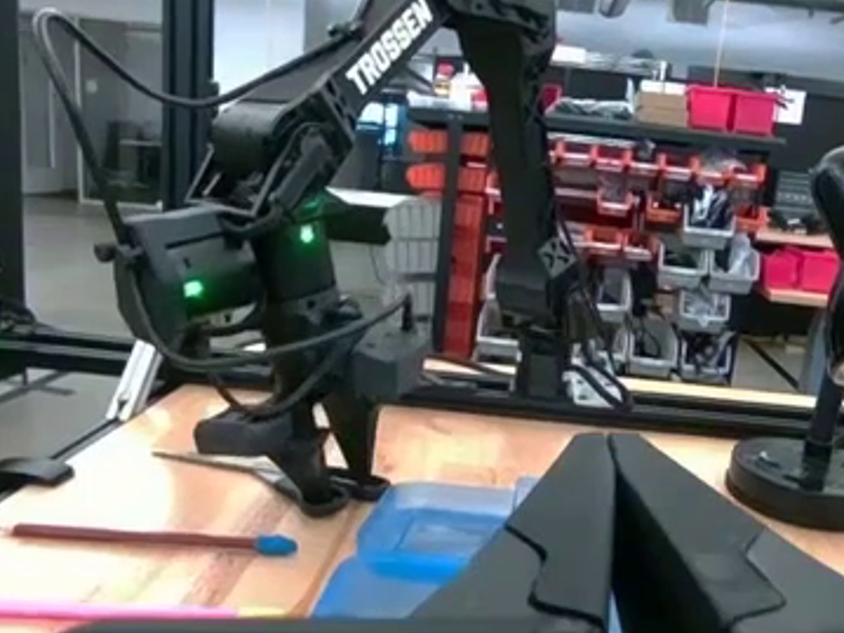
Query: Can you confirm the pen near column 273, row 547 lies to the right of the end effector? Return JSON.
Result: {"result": false}
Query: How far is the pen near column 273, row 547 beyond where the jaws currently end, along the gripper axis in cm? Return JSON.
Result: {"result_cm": 29.7}
